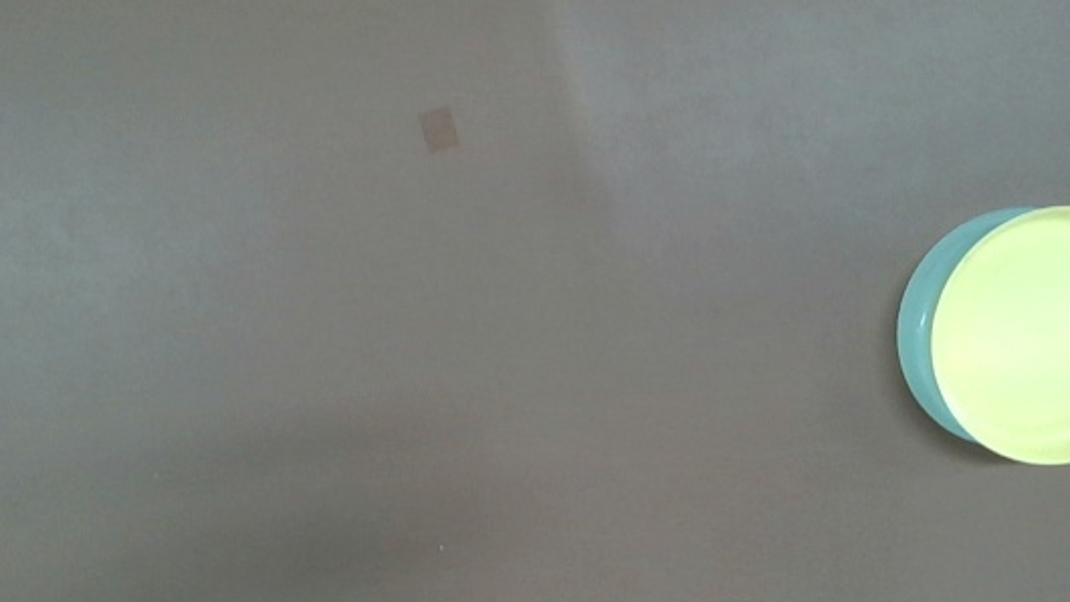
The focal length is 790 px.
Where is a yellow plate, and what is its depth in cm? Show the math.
Location: (1056, 310)
Edges: (1052, 209), (1052, 463)
Span in pixels = 463 − 209 = 254 px
Real span ≈ 18.7 cm
Distance = focal length × real span / span in pixels = 790 × 18.7 / 254 = 58.2 cm
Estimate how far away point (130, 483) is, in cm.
60.6
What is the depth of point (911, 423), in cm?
59.8
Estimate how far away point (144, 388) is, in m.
0.598
